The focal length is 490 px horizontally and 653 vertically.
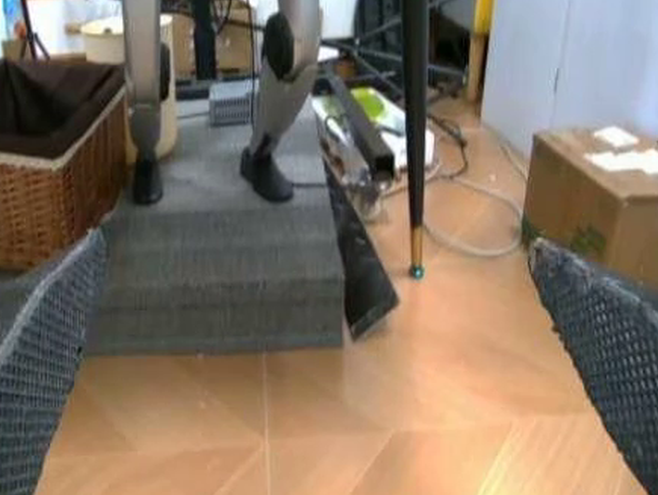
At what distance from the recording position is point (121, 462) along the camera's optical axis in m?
0.706

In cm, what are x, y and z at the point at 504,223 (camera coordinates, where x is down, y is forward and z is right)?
(-4.5, 123.7, 41.5)

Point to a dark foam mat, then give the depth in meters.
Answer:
(223, 261), 0.901 meters

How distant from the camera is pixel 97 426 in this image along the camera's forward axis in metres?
0.751

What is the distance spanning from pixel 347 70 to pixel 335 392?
1352 millimetres

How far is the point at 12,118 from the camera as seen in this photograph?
1.062 meters

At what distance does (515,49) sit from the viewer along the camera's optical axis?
5.064 ft

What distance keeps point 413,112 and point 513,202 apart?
531 millimetres

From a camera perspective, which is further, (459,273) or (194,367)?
(459,273)

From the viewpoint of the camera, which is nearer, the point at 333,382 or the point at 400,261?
the point at 333,382

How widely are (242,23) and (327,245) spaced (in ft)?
3.640

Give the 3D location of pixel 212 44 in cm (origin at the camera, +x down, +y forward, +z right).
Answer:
(-54.3, 169.9, -41.7)

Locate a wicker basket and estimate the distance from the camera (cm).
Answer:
[8,159], 77.0 cm

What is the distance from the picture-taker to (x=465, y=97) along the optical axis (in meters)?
1.956

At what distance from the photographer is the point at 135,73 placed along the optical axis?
0.881 meters

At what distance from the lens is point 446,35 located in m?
2.240

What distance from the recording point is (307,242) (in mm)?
951

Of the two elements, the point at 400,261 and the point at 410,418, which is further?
the point at 400,261

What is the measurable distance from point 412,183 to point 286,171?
1.120 ft
